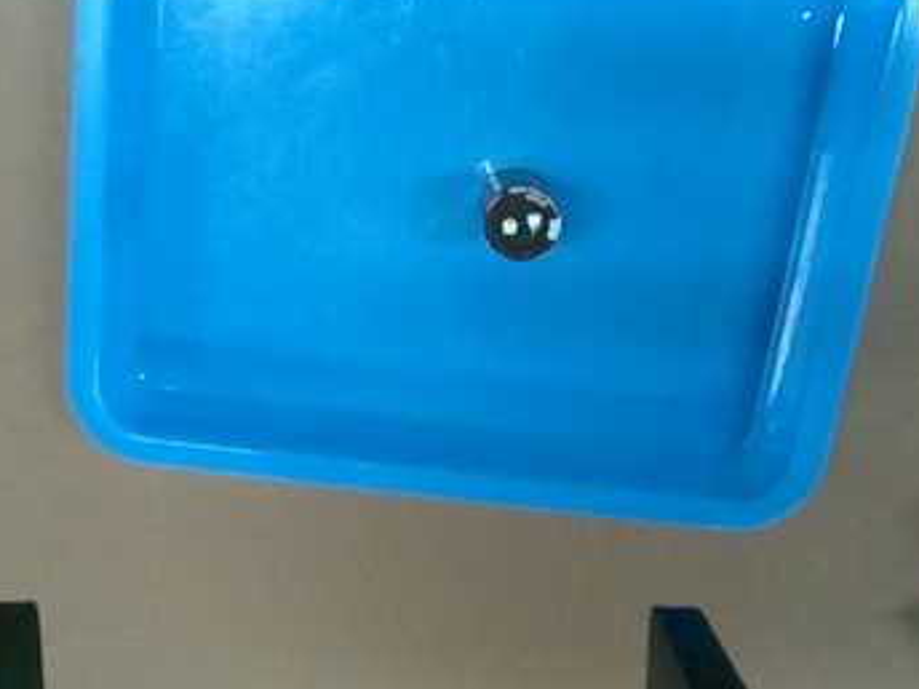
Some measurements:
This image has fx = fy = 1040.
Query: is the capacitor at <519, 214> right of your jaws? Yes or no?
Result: Yes
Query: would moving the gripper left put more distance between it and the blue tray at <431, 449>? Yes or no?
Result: Yes
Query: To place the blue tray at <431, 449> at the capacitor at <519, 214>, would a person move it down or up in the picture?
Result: Up
